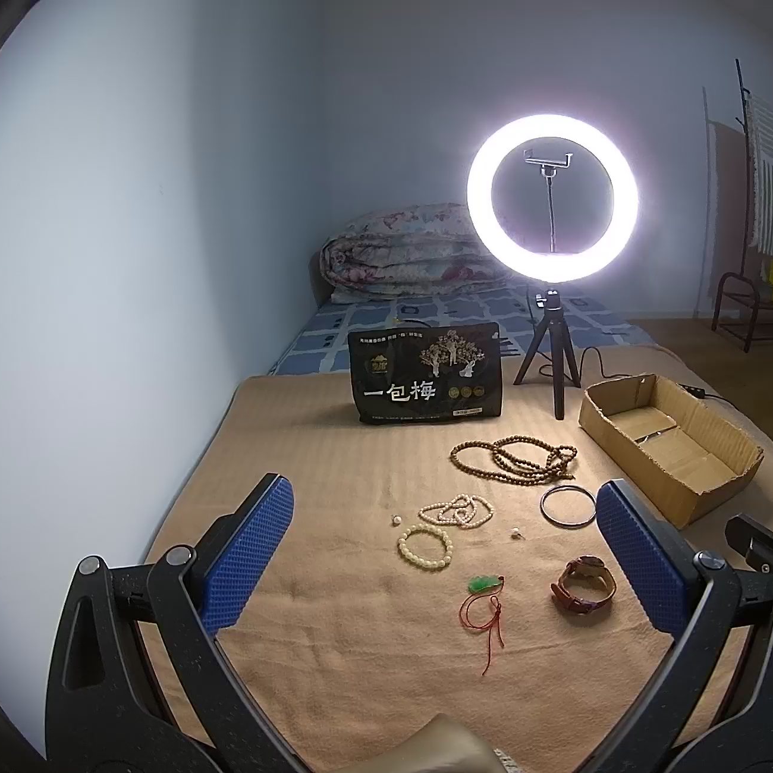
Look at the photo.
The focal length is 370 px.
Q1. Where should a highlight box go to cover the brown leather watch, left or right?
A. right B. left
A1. A. right

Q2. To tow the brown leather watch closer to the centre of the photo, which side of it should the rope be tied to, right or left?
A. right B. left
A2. B. left

